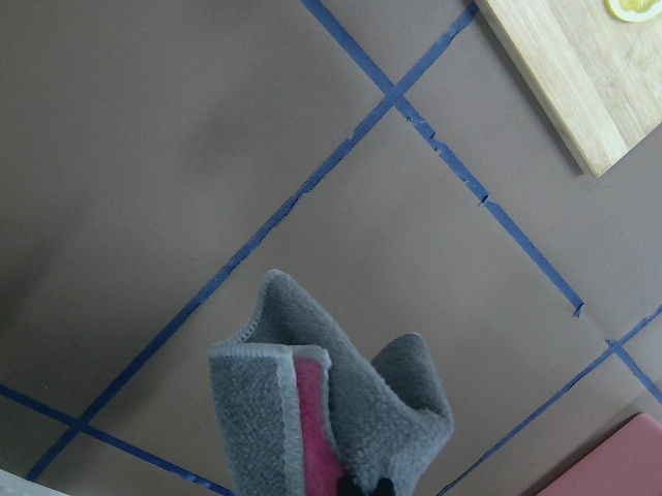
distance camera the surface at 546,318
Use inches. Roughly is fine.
The camera is 20 in from the surface at 546,318.
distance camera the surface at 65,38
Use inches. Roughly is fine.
The camera is 12 in from the surface at 65,38.
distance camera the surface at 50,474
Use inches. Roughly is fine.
The camera is 18 in from the surface at 50,474.
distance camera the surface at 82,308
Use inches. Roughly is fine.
The camera is 15 in from the surface at 82,308.
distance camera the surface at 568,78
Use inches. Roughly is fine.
The camera is 15 in from the surface at 568,78.
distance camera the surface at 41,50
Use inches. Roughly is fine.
The camera is 12 in from the surface at 41,50.
